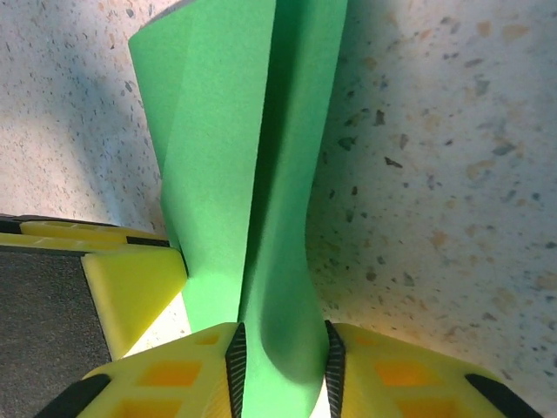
(1) Who's farther from the camera here, pixel (520, 44) or pixel (204, 301)?
Solution: pixel (204, 301)
(2) Say whether pixel (359, 181) is located less than 34 mm from the camera that shot this.
Solution: no
(3) Please verify whether the lens is less than 50 mm from pixel (332, 176).
Solution: no
